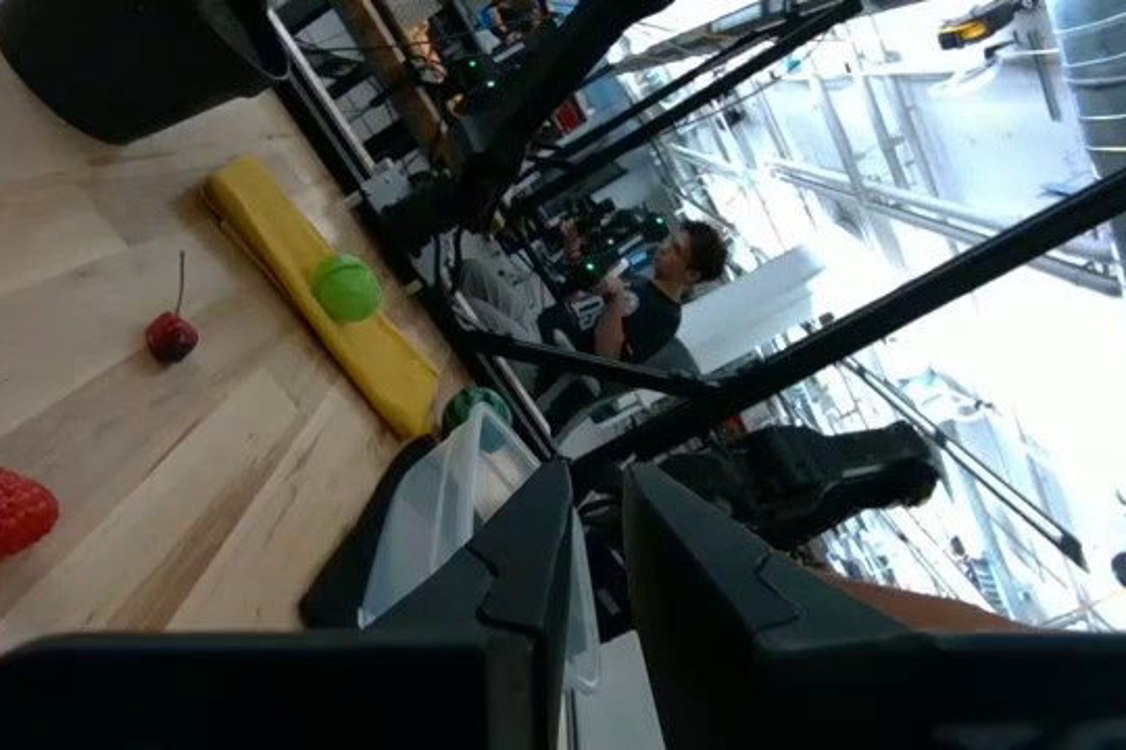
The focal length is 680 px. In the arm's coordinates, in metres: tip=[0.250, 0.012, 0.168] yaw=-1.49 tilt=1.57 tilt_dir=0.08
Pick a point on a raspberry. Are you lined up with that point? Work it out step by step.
Raspberry: pixel (7, 503)
Where the gripper would land if lowered straight down: below the image
Gap right in the image ≈ -0.049 m
Gap up in the image ≈ 0.082 m
Image right, in the arm's axes = (cos(yaw), sin(yaw)) = (cos(-1.49), sin(-1.49)) = (0.081, -0.997)
Image up, in the arm's axes = (-sin(yaw), cos(yaw)) = (0.997, 0.081)
Move = gap right × image right + gap up × image up = -0.049 × (0.081, -0.997) + 0.082 × (0.997, 0.081) = (0.078, 0.055) m
New position = tip + move = (0.250, 0.012) + (0.078, 0.055) = (0.328, 0.067) m
Distance to move = √(0.078² + 0.055²) = 0.095 m
Lined up (within 0.02 m)? 0.095 ≥ 0.02, so no
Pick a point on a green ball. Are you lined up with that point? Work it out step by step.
Green ball: pixel (345, 284)
Where the gripper would land if lowered straight down: below the image
Gap right in the image ≈ -0.043 m
Gap up in the image ≈ 0.393 m
Image right, in the arm's axes = (cos(yaw), sin(yaw)) = (cos(-1.49), sin(-1.49)) = (0.081, -0.997)
Image up, in the arm's axes = (-sin(yaw), cos(yaw)) = (0.997, 0.081)
Move = gap right × image right + gap up × image up = -0.043 × (0.081, -0.997) + 0.393 × (0.997, 0.081) = (0.388, 0.075) m
New position = tip + move = (0.250, 0.012) + (0.388, 0.075) = (0.638, 0.087) m
Distance to move = √(0.388² + 0.075²) = 0.395 m
Lined up (within 0.02 m)? 0.395 ≥ 0.02, so no
